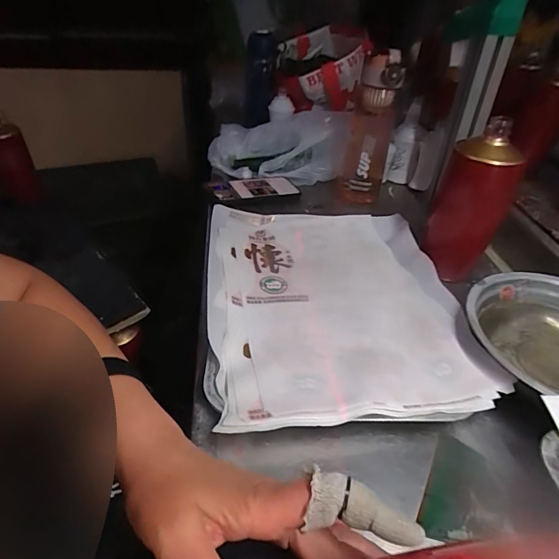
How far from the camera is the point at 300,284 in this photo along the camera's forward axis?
19.95 inches

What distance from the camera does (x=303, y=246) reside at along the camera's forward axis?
1.846 feet

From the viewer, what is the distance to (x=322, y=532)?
224mm

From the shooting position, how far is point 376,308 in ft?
1.574

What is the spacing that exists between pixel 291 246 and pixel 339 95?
0.296m

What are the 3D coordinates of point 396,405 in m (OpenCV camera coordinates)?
(0.102, 0.110, 0.353)

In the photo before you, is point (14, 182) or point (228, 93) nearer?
point (14, 182)

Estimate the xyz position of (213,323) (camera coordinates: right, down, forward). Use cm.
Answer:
(-6.7, 4.4, 40.8)

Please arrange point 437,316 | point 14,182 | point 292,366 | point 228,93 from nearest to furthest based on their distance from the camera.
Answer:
point 292,366, point 437,316, point 14,182, point 228,93

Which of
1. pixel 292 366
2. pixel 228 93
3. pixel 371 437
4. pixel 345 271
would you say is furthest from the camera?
pixel 228 93

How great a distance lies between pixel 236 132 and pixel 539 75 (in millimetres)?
678

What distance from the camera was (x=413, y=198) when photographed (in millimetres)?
700

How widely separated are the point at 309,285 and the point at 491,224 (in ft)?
0.820

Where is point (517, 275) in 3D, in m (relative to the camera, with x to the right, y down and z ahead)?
(0.283, -0.005, 0.480)

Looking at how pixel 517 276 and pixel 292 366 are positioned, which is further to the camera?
pixel 517 276

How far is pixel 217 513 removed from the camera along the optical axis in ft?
0.662

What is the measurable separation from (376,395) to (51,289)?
0.303 meters

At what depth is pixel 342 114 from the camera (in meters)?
0.686

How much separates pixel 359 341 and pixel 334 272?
12.5cm

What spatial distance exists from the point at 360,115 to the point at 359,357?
0.457 metres

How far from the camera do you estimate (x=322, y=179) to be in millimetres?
731

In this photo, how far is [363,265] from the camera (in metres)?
0.546

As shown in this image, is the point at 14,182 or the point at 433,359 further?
the point at 14,182
